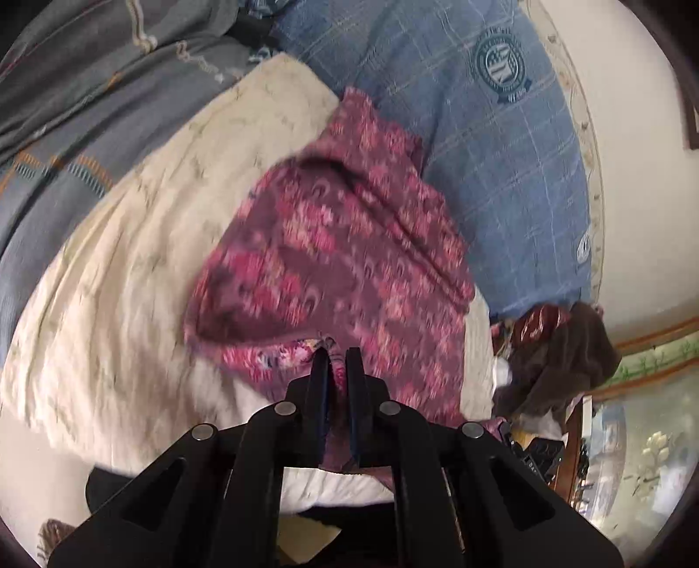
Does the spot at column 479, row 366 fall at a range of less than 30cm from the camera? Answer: No.
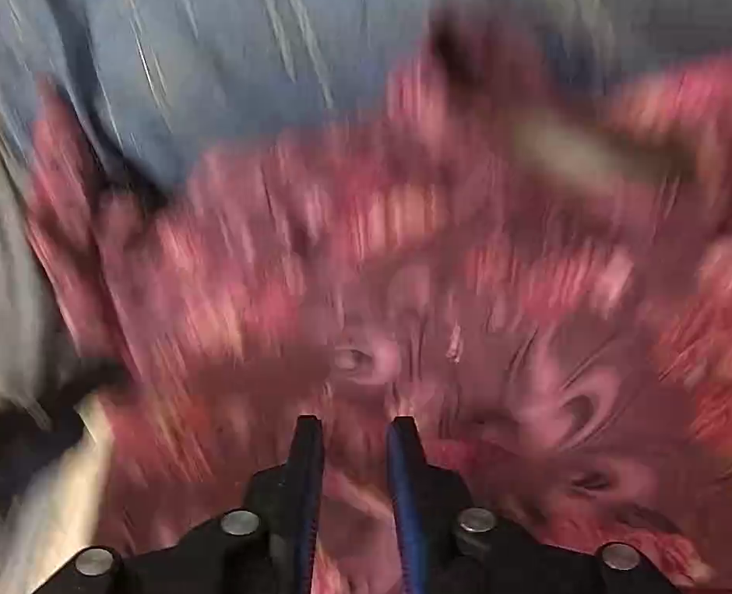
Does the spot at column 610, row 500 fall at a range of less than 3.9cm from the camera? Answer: No.
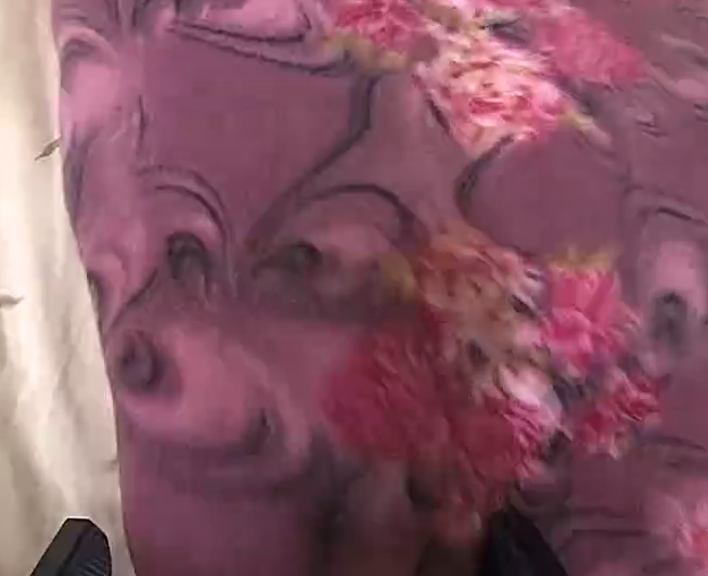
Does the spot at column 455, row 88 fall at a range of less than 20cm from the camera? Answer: Yes.
